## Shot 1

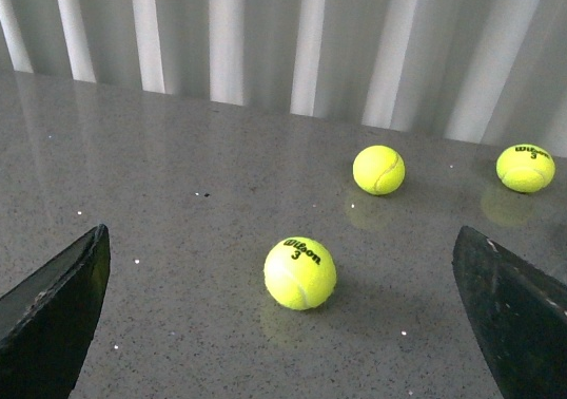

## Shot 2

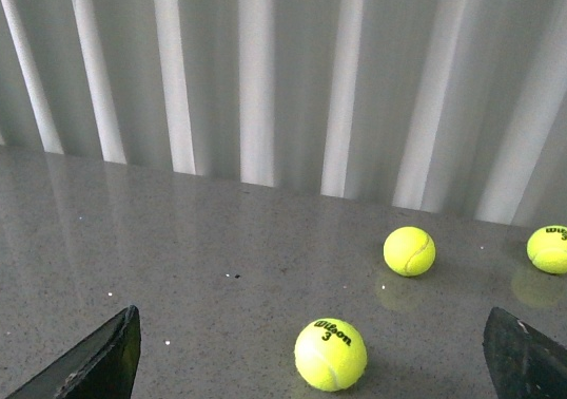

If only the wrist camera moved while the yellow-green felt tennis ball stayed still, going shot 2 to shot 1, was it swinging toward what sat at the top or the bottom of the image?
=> the bottom
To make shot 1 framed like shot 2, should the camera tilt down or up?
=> up
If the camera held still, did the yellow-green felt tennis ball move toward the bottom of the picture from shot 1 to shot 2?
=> yes
